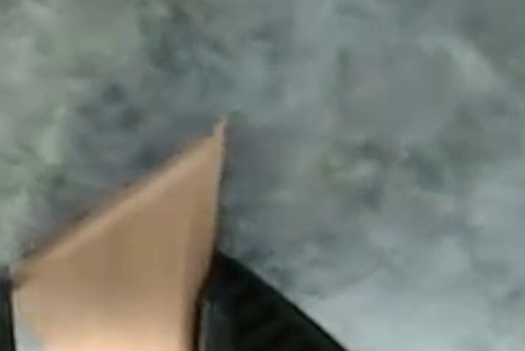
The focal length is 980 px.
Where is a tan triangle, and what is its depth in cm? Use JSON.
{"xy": [131, 304], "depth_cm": 11.7}
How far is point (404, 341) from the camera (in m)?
0.122
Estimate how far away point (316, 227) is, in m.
0.117
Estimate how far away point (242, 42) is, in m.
0.109
